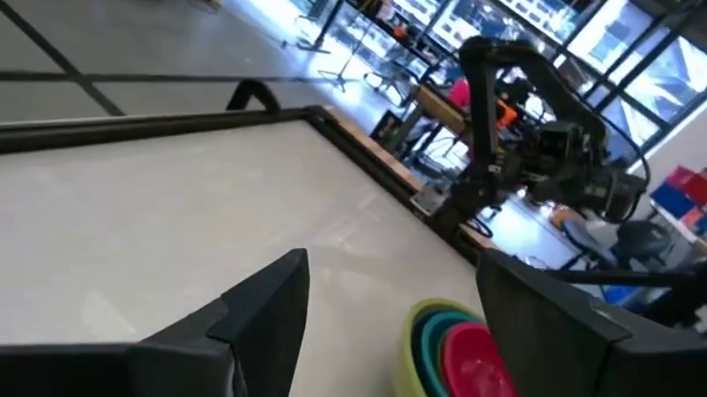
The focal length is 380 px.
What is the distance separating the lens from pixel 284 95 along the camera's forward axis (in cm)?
254.4

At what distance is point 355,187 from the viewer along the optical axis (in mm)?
702

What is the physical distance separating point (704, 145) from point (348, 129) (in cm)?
428.0

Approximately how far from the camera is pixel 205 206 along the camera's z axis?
0.435 m

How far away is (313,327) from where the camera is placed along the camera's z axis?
399 millimetres

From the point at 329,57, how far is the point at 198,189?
3.697m

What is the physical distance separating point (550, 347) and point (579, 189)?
60.0 cm

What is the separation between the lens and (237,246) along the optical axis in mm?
422

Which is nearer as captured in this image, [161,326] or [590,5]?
[161,326]

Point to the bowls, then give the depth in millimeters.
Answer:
[456, 346], 384 millimeters

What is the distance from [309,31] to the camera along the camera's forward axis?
3.770 m

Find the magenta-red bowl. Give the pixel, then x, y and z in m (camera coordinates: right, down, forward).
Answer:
[479, 365], at (0.132, 0.175, 0.396)

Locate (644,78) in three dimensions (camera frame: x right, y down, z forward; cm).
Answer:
(290.4, -119.6, 374.4)

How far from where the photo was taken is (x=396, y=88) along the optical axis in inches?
152.28

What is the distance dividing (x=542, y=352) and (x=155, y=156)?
0.459 meters

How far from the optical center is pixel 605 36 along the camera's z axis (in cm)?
370.4

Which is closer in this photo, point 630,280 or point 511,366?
point 511,366

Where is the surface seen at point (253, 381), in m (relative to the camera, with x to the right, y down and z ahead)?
(-0.017, 0.032, 0.067)

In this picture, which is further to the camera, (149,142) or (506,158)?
(506,158)
